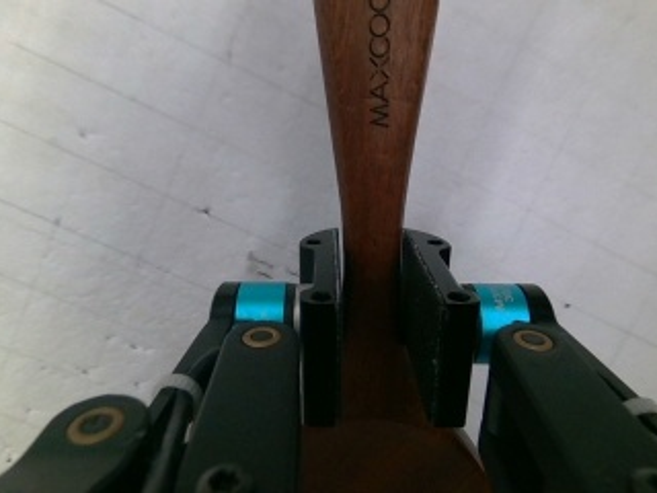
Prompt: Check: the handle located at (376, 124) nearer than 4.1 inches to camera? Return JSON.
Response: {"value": true}

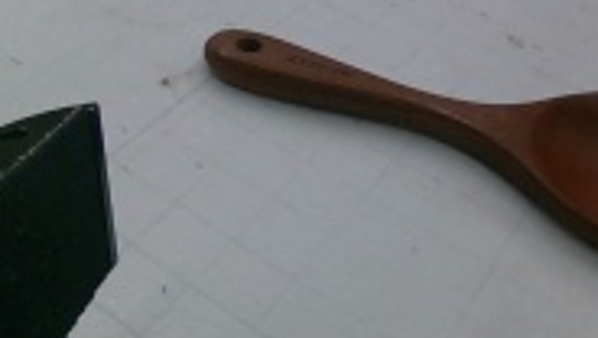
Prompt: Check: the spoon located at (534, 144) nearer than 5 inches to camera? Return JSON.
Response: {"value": false}

